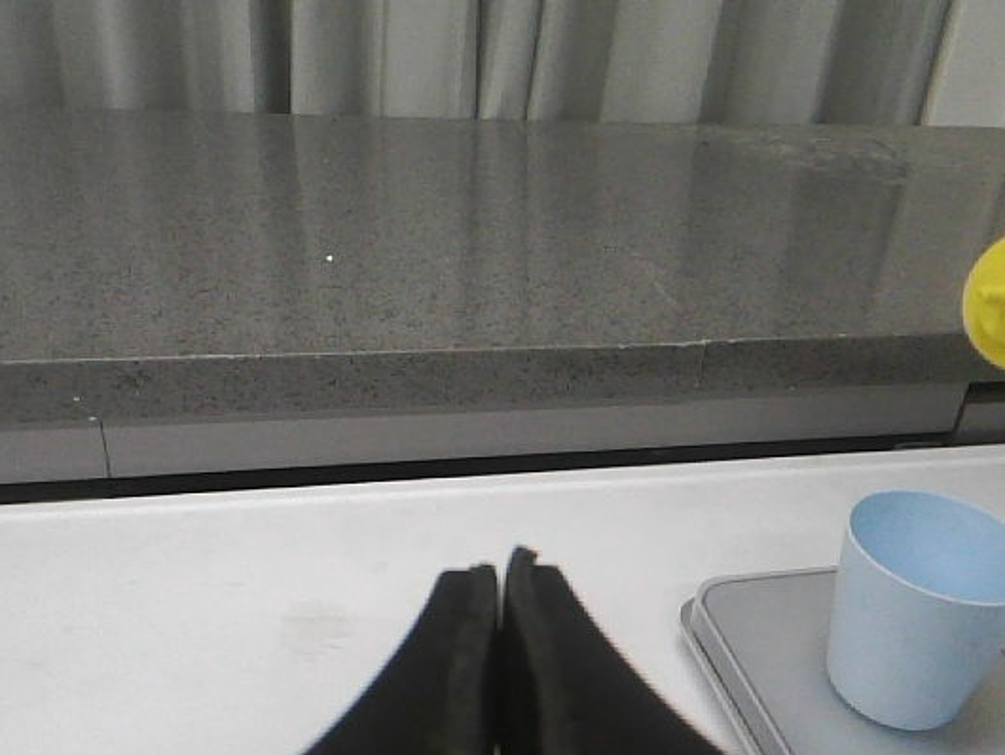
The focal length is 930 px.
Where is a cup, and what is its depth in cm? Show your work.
Location: (907, 655)
Edges: (848, 703), (974, 506)
Span in pixels = sqrt((974 - 848)^2 + (703 - 506)^2) = 234 px
Real span: about 10.0 cm
Distance = focal length * real span / span in pixels = 930 * 10.0 / 234 = 39.7 cm
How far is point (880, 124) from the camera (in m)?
1.237
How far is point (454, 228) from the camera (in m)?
0.759
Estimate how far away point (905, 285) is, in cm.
70.5
